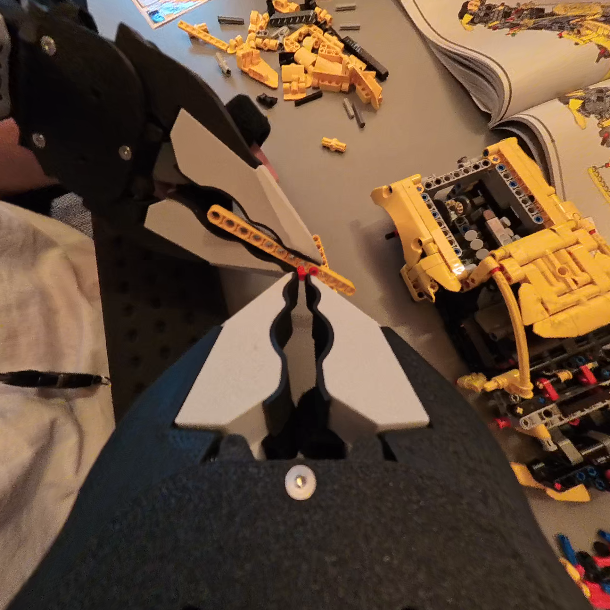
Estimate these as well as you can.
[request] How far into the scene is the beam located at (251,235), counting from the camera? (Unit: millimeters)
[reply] It's about 144 millimeters away.
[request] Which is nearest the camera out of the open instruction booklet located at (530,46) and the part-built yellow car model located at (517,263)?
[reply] The part-built yellow car model, I think.
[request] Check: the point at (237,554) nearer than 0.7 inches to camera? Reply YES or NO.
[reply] NO
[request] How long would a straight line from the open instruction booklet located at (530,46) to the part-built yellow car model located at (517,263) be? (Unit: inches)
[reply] About 9.3 inches, straight-line.
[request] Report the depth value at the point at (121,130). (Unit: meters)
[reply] Approximately 0.121 meters.
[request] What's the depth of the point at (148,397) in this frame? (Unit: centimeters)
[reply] Its depth is about 7.0 centimeters.
